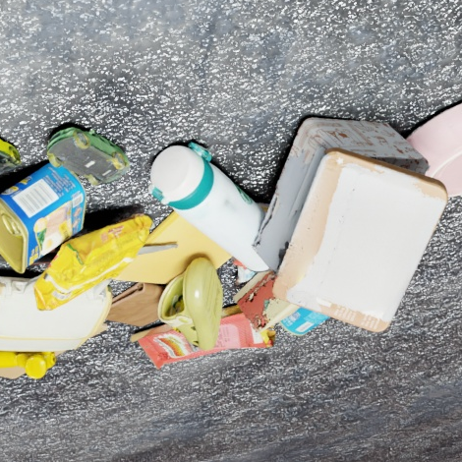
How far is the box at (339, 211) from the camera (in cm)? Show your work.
Edge pixels: (387, 124), (315, 312)
True size across the view ~ 21.1 cm
Size in the image = sqrt((387 - 315)**2 + (312 - 124)**2) = 201 px
Focal length ~ 900 px
Depth = focal length * true size / size in the image = 900 * 21.1 / 201 = 94.5 cm
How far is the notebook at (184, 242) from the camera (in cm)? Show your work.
Edge pixels: (175, 212), (121, 280)
True size across the view ~ 11.1 cm
Size in the image = sqrt((175 - 121)**2 + (280 - 212)**2) = 87 px
Depth = focal length * true size / size in the image = 900 * 11.1 / 87 = 114.8 cm
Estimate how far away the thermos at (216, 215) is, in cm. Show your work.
Edge pixels: (150, 177), (268, 268)
True size across the view ~ 16.6 cm
Size in the image = sqrt((268 - 150)**2 + (268 - 177)**2) = 149 px
Depth = focal length * true size / size in the image = 900 * 16.6 / 149 = 100.3 cm
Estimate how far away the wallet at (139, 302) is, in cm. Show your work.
Edge pixels: (110, 307), (158, 316)
True size across the view ~ 6.9 cm
Size in the image = sqrt((158 - 110)**2 + (316 - 307)**2) = 49 px
Depth = focal length * true size / size in the image = 900 * 6.9 / 49 = 126.7 cm
